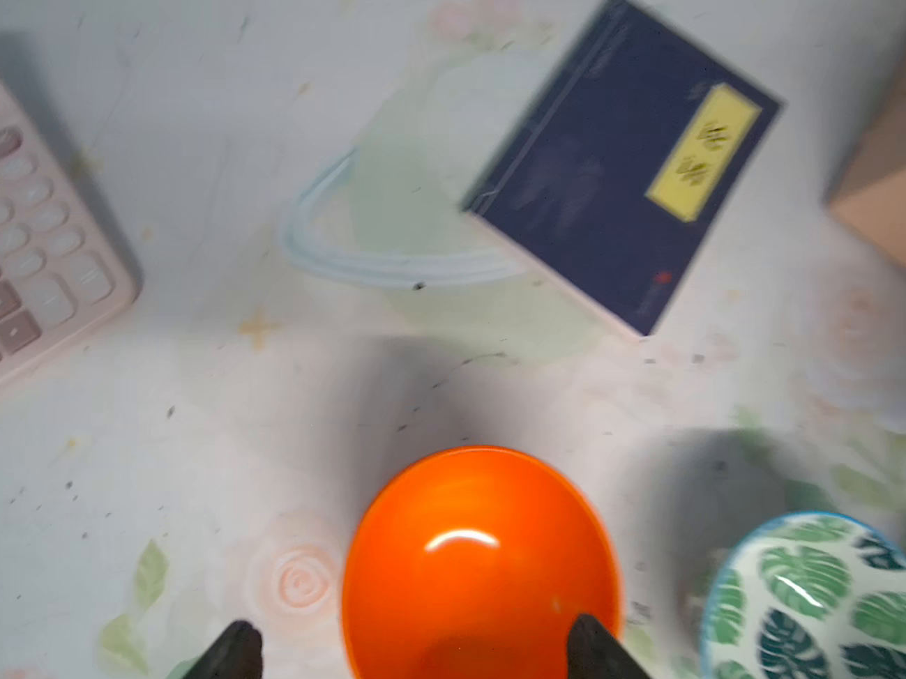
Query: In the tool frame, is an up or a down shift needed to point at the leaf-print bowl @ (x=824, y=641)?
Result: down
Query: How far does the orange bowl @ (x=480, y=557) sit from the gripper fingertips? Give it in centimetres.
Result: 16.3 cm
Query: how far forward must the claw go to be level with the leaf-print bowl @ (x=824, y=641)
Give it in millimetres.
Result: 102 mm
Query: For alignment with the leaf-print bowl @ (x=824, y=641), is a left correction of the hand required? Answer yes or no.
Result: no
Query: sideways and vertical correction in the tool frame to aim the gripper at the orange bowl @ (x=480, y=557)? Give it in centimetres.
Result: right 3.4 cm, down 11.4 cm
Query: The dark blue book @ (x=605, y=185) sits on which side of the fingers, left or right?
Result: right
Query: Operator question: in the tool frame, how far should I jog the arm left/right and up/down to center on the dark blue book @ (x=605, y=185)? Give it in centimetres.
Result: right 11.9 cm, up 4.2 cm
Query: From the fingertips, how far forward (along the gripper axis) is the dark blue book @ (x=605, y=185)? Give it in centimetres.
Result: 24.1 cm
